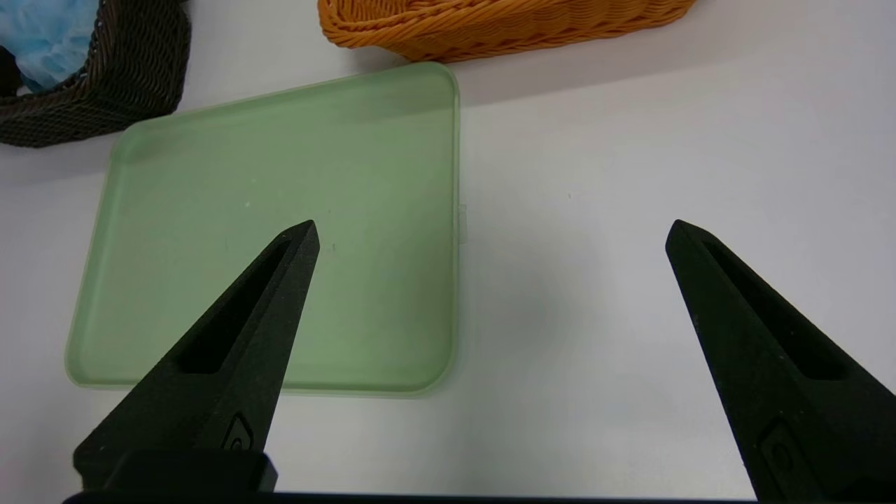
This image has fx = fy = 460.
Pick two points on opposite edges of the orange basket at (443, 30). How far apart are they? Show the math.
Physical span ≈ 23.0 cm
Edge pixels: (323, 31), (634, 31)
Span in the image = 634 − 323 = 311 px
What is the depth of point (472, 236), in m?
0.338
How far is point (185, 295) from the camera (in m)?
0.405
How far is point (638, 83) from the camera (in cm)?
33.1
